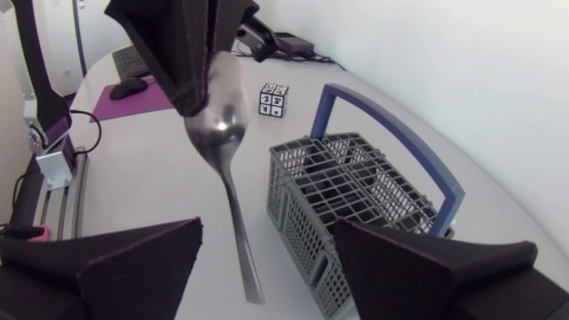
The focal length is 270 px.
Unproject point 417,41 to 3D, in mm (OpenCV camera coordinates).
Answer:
(413, -359, 697)

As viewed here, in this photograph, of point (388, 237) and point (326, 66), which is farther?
point (326, 66)

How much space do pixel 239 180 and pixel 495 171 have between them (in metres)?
0.655

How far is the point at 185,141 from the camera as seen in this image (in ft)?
1.774

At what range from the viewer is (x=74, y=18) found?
1613mm

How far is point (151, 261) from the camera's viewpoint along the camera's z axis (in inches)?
2.64

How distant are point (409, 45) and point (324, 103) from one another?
59.9cm

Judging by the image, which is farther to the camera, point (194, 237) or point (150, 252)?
point (194, 237)

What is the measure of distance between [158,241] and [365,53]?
994 millimetres

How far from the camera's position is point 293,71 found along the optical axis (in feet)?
3.087

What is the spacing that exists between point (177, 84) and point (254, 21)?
0.103m

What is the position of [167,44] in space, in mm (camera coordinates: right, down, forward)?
(-49, -49, 98)

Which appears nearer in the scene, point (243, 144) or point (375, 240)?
point (375, 240)

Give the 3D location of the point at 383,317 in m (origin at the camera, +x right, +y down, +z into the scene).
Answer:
(0.030, 0.048, 0.068)

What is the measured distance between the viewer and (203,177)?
1.514ft

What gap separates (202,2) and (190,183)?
0.394m

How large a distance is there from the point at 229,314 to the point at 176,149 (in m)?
0.351

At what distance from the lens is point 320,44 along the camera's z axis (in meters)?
1.124

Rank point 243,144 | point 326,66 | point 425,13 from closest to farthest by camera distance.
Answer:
point 243,144, point 425,13, point 326,66

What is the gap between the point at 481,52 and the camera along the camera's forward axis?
20.43 inches

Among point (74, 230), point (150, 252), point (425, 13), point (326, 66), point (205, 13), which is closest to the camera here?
point (150, 252)

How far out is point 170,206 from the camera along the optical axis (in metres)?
0.401

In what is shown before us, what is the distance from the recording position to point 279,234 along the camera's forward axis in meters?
0.383
